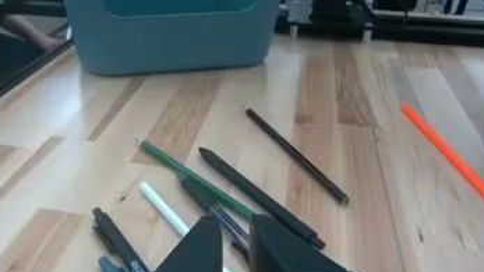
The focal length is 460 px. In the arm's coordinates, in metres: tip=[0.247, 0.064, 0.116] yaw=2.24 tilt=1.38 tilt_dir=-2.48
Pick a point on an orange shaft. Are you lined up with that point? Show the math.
Orange shaft: pixel (470, 173)
Going straight down, the gripper lands: below the image
Gap right in the image ≈ 0.228 m
Gap up in the image ≈ 0.227 m
Image right, in the arm's axes = (cos(yaw), sin(yaw)) = (cos(2.24), sin(2.24)) = (-0.620, 0.784)
Image up, in the arm's axes = (-sin(yaw), cos(yaw)) = (-0.784, -0.620)
Move = gap right × image right + gap up × image up = 0.228 × (-0.620, 0.784) + 0.227 × (-0.784, -0.620) = (-0.319, 0.038) m
New position = tip + move = (0.247, 0.064) + (-0.319, 0.038) = (-0.072, 0.102) m
Distance to move = √((-0.319)² + 0.038²) = 0.321 m
Lined up (within 0.02 m)? 0.321 ≥ 0.02, so no
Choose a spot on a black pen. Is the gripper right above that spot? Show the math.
Black pen: pixel (116, 243)
Going straight down, the gripper lands: below the image
Gap right in the image ≈ -0.053 m
Gap up in the image ≈ 0.138 m
Image right, in the arm's axes = (cos(yaw), sin(yaw)) = (cos(2.24), sin(2.24)) = (-0.620, 0.784)
Image up, in the arm's axes = (-sin(yaw), cos(yaw)) = (-0.784, -0.620)
Move = gap right × image right + gap up × image up = -0.053 × (-0.620, 0.784) + 0.138 × (-0.784, -0.620) = (-0.075, -0.127) m
New position = tip + move = (0.247, 0.064) + (-0.075, -0.127) = (0.172, -0.063) m
Distance to move = √((-0.075)² + (-0.127)²) = 0.147 m
Lined up (within 0.02 m)? 0.147 ≥ 0.02, so no
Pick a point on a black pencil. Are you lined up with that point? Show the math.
Black pencil: pixel (260, 198)
Going straight down, the gripper lands: below the image
Gap right in the image ≈ 0.047 m
Gap up in the image ≈ 0.186 m
Image right, in the arm's axes = (cos(yaw), sin(yaw)) = (cos(2.24), sin(2.24)) = (-0.620, 0.784)
Image up, in the arm's axes = (-sin(yaw), cos(yaw)) = (-0.784, -0.620)
Move = gap right × image right + gap up × image up = 0.047 × (-0.620, 0.784) + 0.186 × (-0.784, -0.620) = (-0.175, -0.078) m
New position = tip + move = (0.247, 0.064) + (-0.175, -0.078) = (0.072, -0.014) m
Distance to move = √((-0.175)² + (-0.078)²) = 0.192 m
Lined up (within 0.02 m)? 0.192 ≥ 0.02, so no
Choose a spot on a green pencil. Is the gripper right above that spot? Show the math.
Green pencil: pixel (151, 149)
Going straight down, the gripper lands: below the image
Gap right in the image ≈ -0.040 m
Gap up in the image ≈ 0.260 m
Image right, in the arm's axes = (cos(yaw), sin(yaw)) = (cos(2.24), sin(2.24)) = (-0.620, 0.784)
Image up, in the arm's axes = (-sin(yaw), cos(yaw)) = (-0.784, -0.620)
Move = gap right × image right + gap up × image up = -0.040 × (-0.620, 0.784) + 0.260 × (-0.784, -0.620) = (-0.179, -0.193) m
New position = tip + move = (0.247, 0.064) + (-0.179, -0.193) = (0.068, -0.129) m
Distance to move = √((-0.179)² + (-0.193)²) = 0.263 m
Lined up (within 0.02 m)? 0.263 ≥ 0.02, so no
